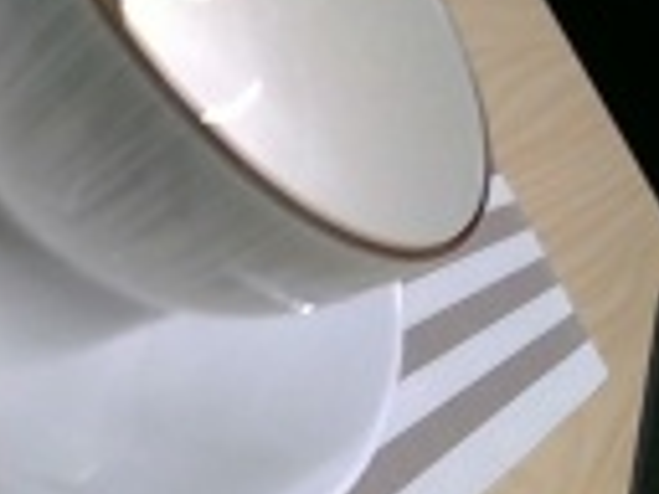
### Tell me how far into the scene the spot at 553,398 sits, measured from the camera.
A: 36.6 cm B: 18.2 cm
A

### what is distance of the spot at 141,28 to the camera
A: 22.8 cm B: 105.6 cm C: 49.1 cm
A

### Would you say the spot at 635,352 lies more than 20 cm from where the camera is?
A: No B: Yes
B

### Are the camera and the spot at 115,378 separated by more than 38 cm?
A: Yes B: No
B

### how much deeper in the frame is the spot at 527,280 than the spot at 332,95
A: 4.7 cm B: 8.7 cm C: 16.0 cm D: 2.5 cm
C

### please estimate depth for the spot at 424,311
A: 32.5 cm B: 16.0 cm
A

### Tell me the distance between the spot at 332,95 and the spot at 115,378.
A: 4.8 cm B: 7.5 cm C: 3.1 cm
B

### What's the straight distance from the spot at 141,28 over to the spot at 527,280?
A: 20.4 cm B: 43.1 cm C: 90.8 cm D: 9.7 cm
A

